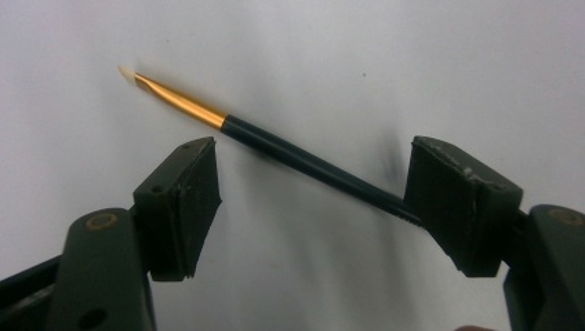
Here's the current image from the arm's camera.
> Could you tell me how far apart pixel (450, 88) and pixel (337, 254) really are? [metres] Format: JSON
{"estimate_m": 0.08}
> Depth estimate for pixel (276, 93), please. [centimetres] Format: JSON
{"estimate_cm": 11}
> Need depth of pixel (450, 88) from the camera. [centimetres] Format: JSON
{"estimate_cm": 11}
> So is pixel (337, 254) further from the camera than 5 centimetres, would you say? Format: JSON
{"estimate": true}
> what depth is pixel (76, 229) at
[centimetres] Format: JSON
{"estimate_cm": 6}
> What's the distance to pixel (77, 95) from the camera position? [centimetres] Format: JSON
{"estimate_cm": 11}
